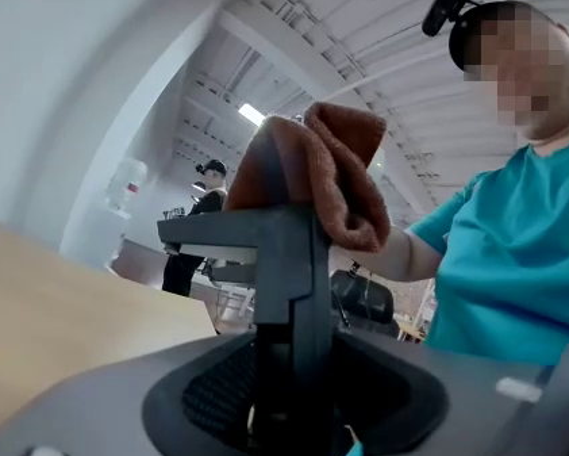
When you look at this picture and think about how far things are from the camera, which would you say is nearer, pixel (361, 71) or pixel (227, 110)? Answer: pixel (361, 71)
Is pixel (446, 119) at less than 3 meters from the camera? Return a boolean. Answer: true
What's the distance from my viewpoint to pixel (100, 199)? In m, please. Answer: 1.15 meters
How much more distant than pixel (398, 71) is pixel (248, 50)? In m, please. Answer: 0.41 meters
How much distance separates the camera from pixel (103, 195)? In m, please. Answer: 1.16 meters
